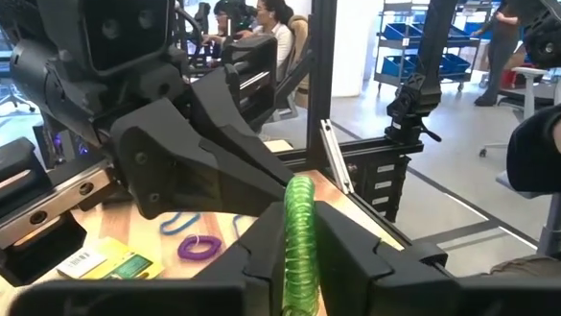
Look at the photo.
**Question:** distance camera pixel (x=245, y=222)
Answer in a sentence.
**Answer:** From the lens, pixel (x=245, y=222) is about 19.0 inches away.

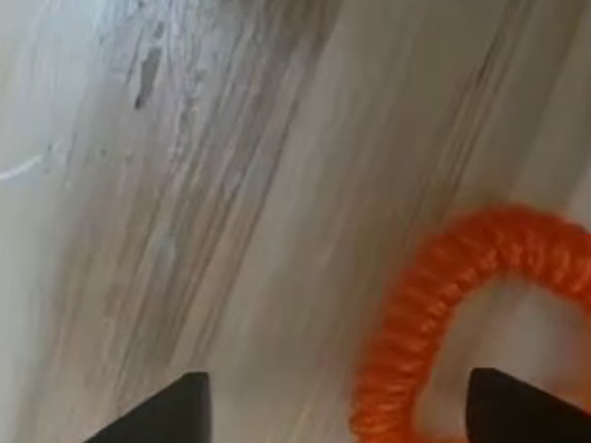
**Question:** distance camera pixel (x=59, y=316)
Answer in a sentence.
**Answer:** From the lens, pixel (x=59, y=316) is about 4.4 inches away.

